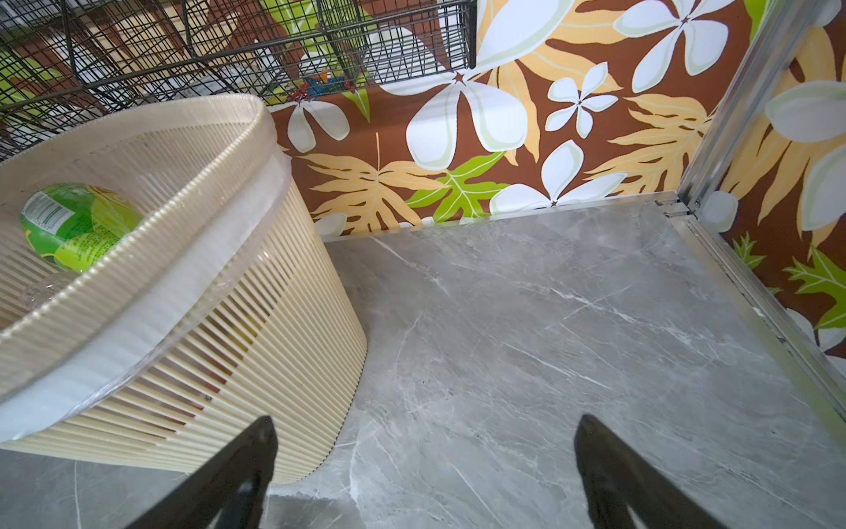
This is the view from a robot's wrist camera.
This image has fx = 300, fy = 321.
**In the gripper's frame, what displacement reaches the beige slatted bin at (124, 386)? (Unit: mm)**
The gripper should go 143 millimeters to the left, 28 millimeters down and 44 millimeters forward.

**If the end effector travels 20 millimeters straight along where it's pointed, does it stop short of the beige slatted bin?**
Yes

